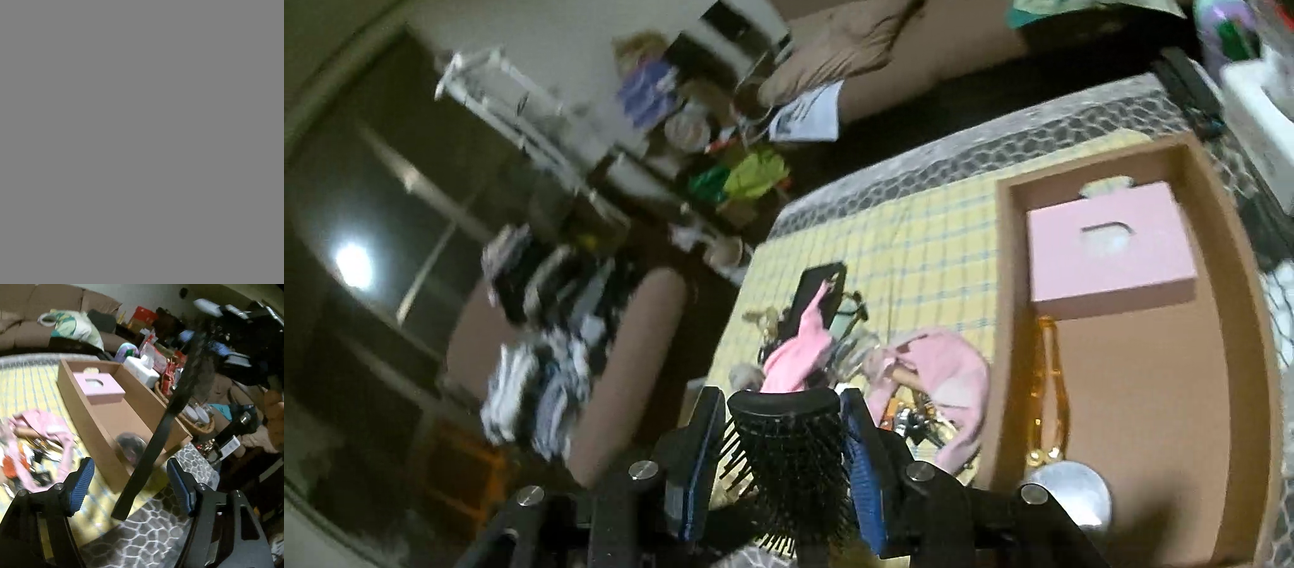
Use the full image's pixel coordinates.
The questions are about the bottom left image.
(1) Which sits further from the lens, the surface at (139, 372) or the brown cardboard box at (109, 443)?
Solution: the surface at (139, 372)
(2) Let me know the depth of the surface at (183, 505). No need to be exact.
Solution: 70 mm
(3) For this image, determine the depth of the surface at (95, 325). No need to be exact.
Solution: 1122 mm
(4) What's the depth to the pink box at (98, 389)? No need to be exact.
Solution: 368 mm
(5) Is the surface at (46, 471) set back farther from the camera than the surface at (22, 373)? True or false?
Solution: false
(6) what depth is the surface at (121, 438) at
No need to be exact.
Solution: 269 mm
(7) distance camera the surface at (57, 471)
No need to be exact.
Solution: 184 mm
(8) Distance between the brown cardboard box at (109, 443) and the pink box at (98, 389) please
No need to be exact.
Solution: 223 mm
